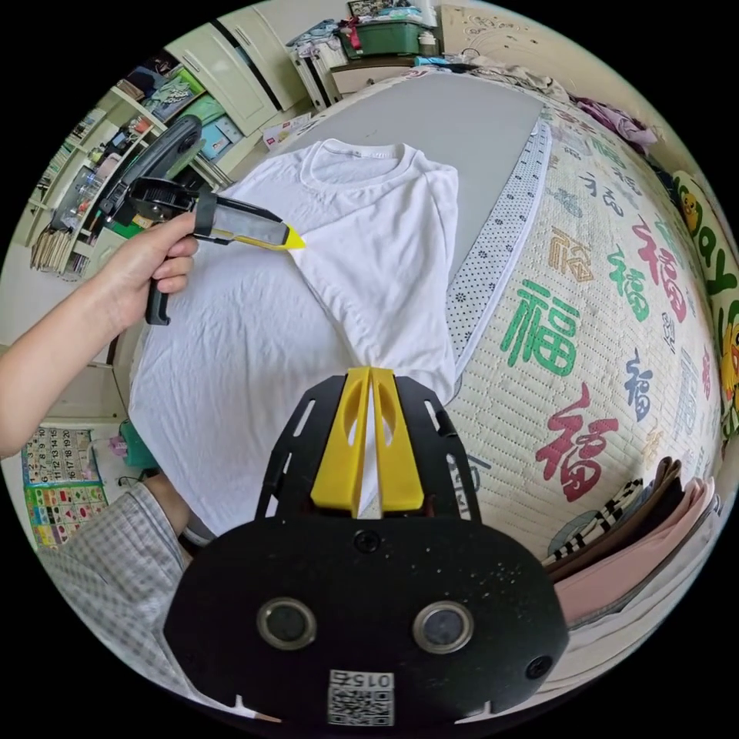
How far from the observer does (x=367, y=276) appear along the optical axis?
26.6 cm

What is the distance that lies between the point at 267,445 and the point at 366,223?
347 mm

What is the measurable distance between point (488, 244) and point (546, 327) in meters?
0.137

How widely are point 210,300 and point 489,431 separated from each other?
492mm

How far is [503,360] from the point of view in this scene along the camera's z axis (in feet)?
0.784

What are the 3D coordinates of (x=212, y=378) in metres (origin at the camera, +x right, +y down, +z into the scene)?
(-0.262, 0.002, 0.306)

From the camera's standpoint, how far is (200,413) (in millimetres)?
307

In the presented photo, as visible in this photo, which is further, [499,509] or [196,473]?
[196,473]

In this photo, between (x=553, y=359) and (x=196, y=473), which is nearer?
(x=553, y=359)

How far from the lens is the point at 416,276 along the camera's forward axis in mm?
254

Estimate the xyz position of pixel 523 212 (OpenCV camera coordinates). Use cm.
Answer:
(24.3, -26.2, 23.6)

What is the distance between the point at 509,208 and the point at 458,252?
145 millimetres

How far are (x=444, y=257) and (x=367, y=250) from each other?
103mm

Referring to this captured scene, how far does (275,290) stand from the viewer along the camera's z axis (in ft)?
0.965

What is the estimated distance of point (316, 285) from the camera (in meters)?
0.280

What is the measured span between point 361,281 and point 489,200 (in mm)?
250

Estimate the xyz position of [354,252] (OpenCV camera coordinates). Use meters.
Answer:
(-0.024, -0.170, 0.273)

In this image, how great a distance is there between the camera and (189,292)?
1.129 ft

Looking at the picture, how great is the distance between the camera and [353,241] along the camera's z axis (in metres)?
0.275

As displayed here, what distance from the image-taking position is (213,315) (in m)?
0.319
